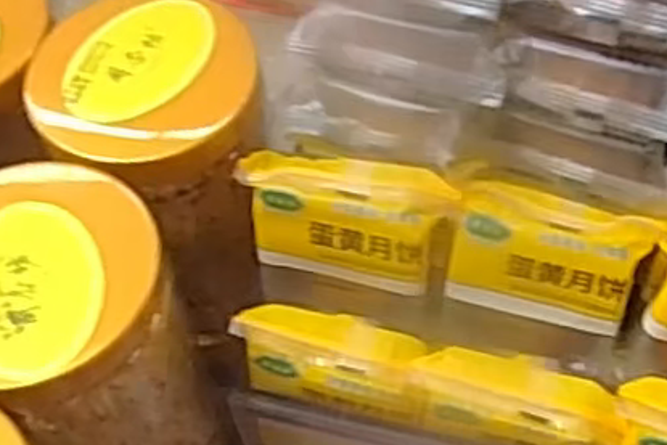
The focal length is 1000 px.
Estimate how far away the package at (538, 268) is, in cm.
36.7
